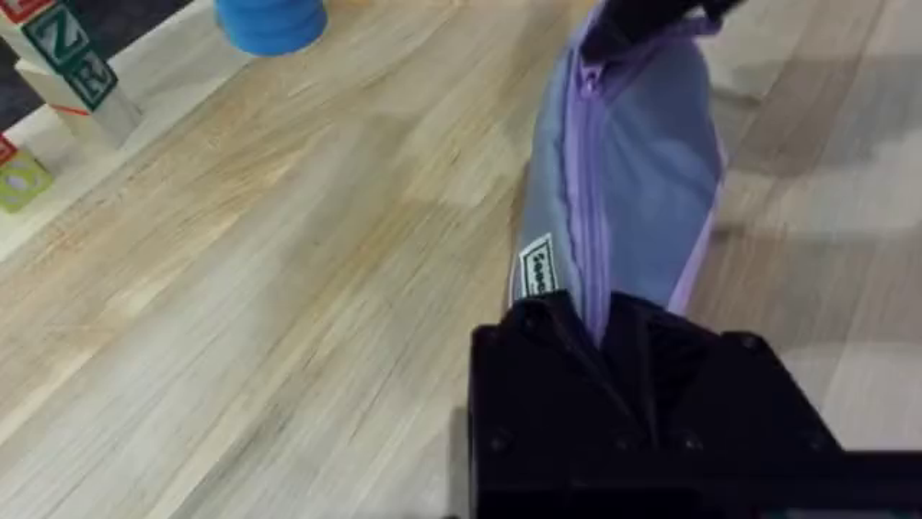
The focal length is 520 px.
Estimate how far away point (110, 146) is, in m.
0.336
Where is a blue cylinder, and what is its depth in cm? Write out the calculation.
Position in the image: (271, 22)
Edges: (222, 28), (324, 28)
Apparent size = 324 - 222 = 102 px
True size ≈ 7.1 cm
Depth = focal length × true size / apparent size = 520 × 7.1 / 102 = 36.2 cm
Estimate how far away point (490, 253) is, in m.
0.300
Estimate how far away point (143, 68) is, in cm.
37.4
